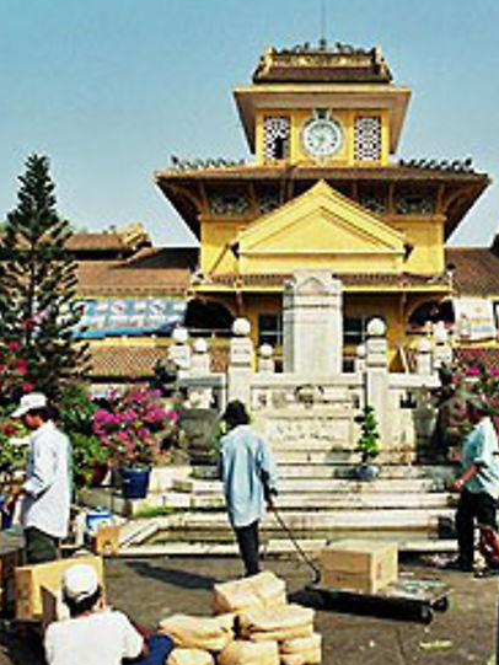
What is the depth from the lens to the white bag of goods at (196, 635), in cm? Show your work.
Edge pixels: (160, 630), (234, 631)
Physical span parallel to the image plane ≈ 40.6 cm
Span in pixels = √((234 - 160)² + (631 - 630)²) = 74 px
Focal length ≈ 690 px
Distance = focal length × physical span / span in pixels = 690 × 40.6 / 74 = 378.6 cm
